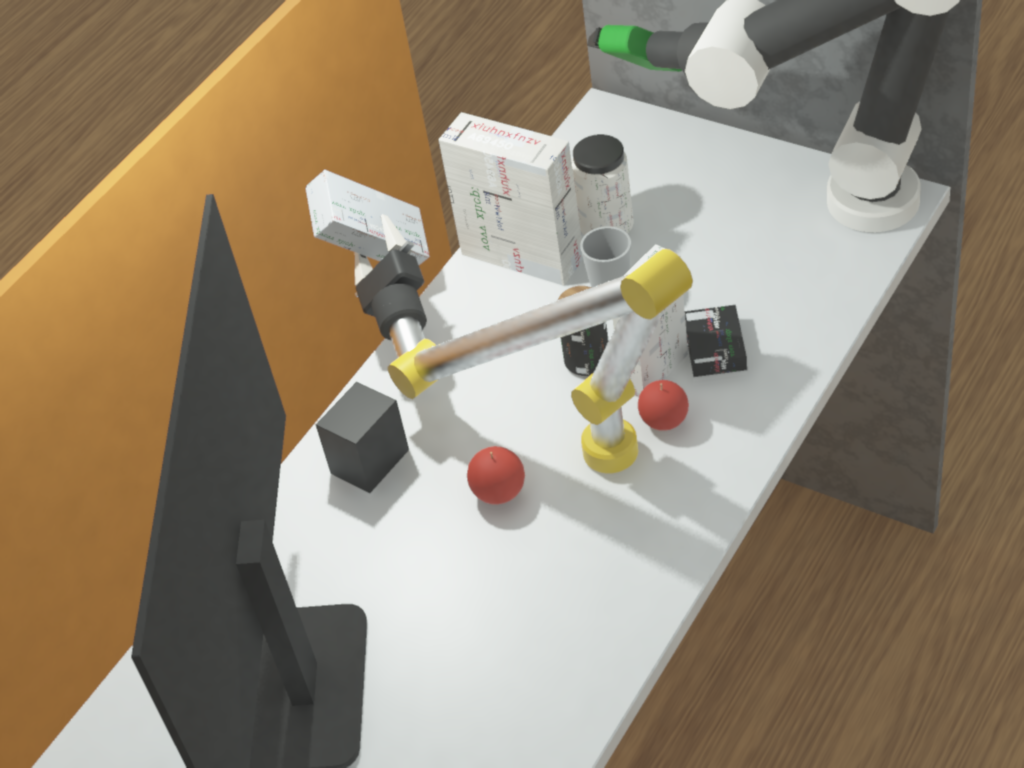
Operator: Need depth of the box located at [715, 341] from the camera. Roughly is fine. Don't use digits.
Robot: Eight feet
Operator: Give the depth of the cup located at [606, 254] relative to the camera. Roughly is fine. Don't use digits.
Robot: Eight feet
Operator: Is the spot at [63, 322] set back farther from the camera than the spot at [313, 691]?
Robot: Yep
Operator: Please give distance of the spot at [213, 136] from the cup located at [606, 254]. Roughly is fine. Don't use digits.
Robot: Two feet
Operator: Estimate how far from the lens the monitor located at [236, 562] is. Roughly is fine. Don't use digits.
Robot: Six feet
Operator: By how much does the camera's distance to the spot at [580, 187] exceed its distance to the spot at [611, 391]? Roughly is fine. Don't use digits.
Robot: One foot
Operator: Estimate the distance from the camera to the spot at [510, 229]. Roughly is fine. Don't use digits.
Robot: Eight feet
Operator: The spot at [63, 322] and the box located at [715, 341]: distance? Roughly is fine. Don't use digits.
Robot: Three feet
